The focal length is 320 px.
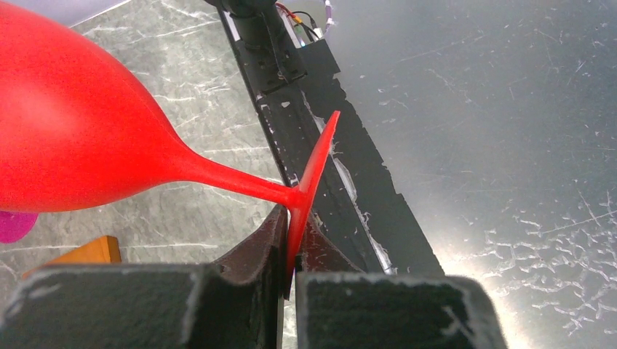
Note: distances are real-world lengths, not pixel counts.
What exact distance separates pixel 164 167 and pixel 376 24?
0.423m

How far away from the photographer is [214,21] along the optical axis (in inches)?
20.18

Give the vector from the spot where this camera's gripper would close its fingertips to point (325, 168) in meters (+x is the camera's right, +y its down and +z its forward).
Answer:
(0.028, -0.028, 0.237)

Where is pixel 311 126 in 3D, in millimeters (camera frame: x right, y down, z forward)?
(5, -65, 409)

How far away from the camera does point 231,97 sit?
17.78 inches

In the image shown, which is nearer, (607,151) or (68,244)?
(607,151)

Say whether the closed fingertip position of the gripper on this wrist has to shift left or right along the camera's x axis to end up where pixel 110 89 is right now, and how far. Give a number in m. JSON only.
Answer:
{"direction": "left", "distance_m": 0.063}

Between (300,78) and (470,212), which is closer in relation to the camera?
(470,212)

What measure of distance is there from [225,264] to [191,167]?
0.050m

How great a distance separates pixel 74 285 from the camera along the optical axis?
0.033 meters

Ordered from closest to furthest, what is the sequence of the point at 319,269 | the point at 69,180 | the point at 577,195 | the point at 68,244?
the point at 319,269
the point at 69,180
the point at 577,195
the point at 68,244

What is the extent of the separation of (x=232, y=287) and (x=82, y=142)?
0.093 meters

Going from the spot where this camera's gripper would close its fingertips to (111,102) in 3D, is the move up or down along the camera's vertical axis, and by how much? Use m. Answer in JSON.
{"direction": "up", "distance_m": 0.043}

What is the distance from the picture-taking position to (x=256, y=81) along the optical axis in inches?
17.53

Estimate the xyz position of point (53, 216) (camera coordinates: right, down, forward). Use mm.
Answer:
(-357, 56, 436)

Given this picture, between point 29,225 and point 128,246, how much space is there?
0.167 m

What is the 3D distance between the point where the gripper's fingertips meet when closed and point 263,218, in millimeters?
239

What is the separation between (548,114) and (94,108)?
438 mm

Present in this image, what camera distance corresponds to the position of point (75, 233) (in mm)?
421

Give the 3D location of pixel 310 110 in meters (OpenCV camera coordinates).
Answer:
(0.004, -0.088, 0.416)

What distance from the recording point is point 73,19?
23.82 inches

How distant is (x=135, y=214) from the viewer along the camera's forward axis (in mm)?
414

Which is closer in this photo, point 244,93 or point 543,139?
point 543,139

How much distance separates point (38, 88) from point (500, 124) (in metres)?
0.413

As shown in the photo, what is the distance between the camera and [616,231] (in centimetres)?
31.0

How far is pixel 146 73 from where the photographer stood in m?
0.498

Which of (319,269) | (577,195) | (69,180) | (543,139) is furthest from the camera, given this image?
(543,139)
